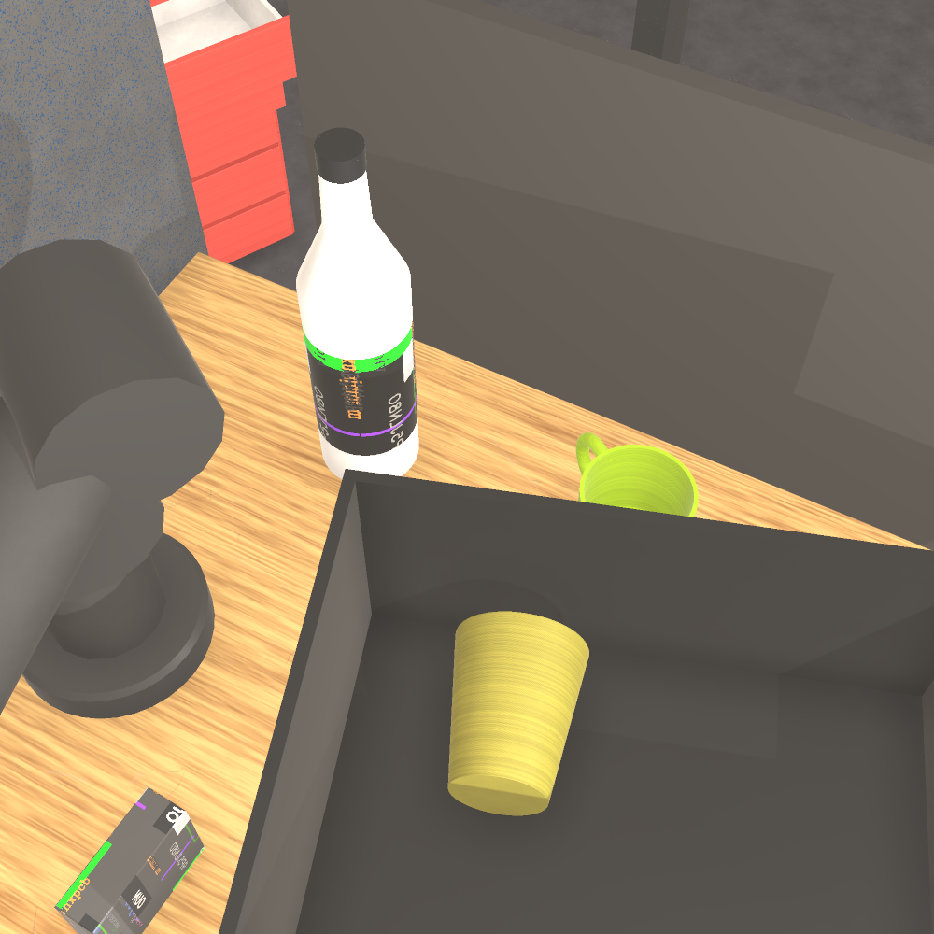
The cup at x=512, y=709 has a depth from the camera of 77.3 cm.
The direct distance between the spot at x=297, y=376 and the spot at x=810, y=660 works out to 45.8 cm.
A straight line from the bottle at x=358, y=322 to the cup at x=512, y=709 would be 26.4 cm long.
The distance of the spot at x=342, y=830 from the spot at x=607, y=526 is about 26.2 cm.
